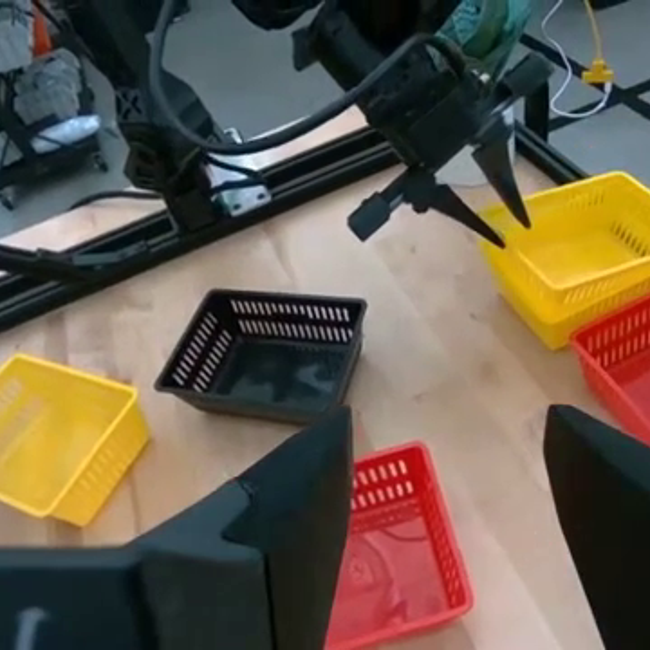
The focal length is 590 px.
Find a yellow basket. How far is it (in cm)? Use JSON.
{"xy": [42, 441], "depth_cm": 51.8}
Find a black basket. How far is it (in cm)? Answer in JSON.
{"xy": [264, 360], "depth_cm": 53.4}
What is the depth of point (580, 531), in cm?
9.1
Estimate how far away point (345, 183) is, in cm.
68.3
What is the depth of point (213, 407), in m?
0.486
